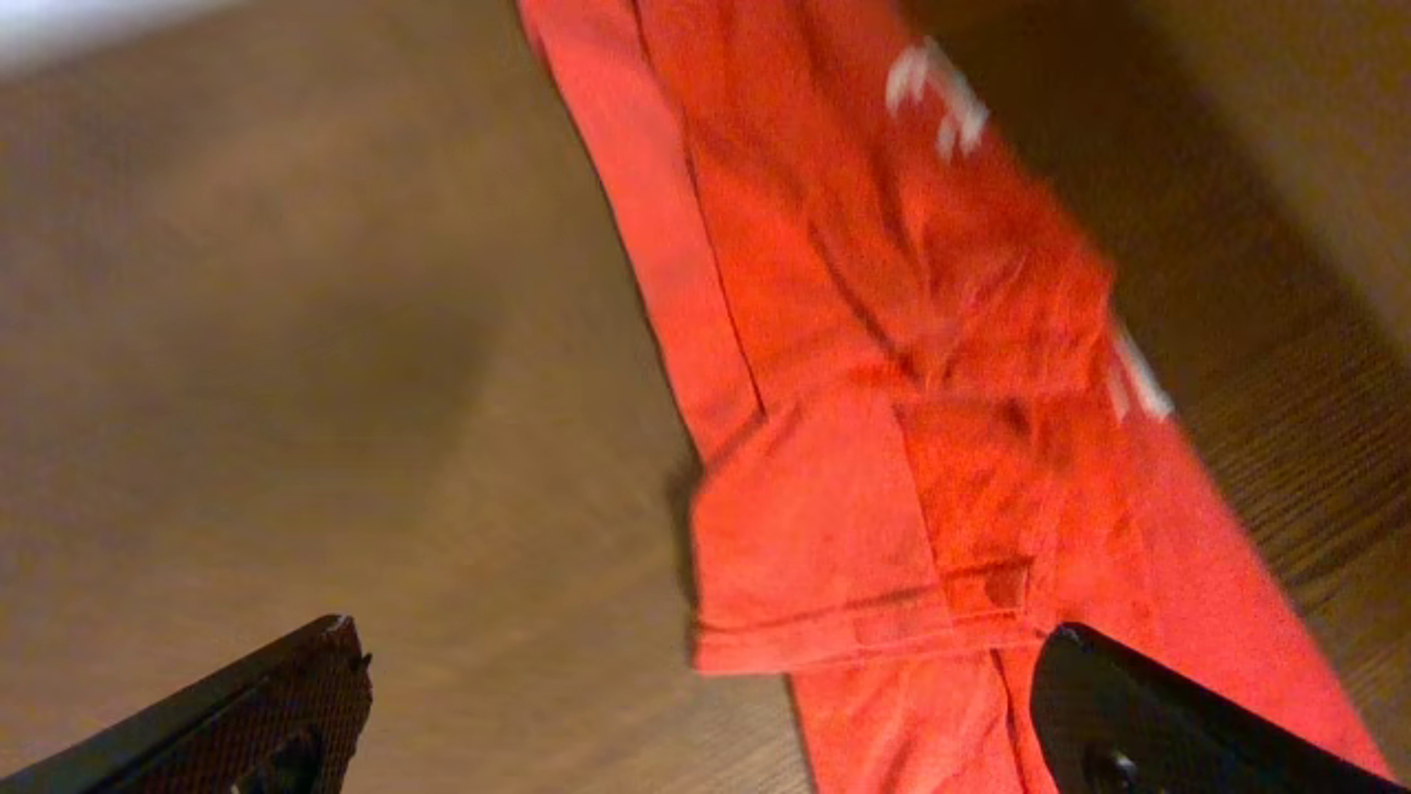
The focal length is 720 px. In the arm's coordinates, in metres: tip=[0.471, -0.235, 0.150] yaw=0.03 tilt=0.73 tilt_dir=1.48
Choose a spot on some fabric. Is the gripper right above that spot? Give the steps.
Fabric: at (957, 497)
Going straight down, the gripper lands at: (650, 628)
Error right in the image ≈ 0.113 m
Error up in the image ≈ 0.047 m
Image right, in the arm's axes = (cos(yaw), sin(yaw)) = (cos(0.03), sin(0.03)) = (1.000, 0.030)
Image up, in the arm's axes = (-sin(yaw), cos(yaw)) = (-0.030, 1.000)
Move = error right × image right + error up × image up = 0.113 × (1.000, 0.030) + 0.047 × (-0.030, 1.000) = (0.112, 0.050) m
New position = tip + move = (0.471, -0.235) + (0.112, 0.050) = (0.583, -0.185) m
Length of the move = √(0.112² + 0.050²) = 0.123 m
Lined up (within 0.02 m)? 0.123 ≥ 0.02, so no
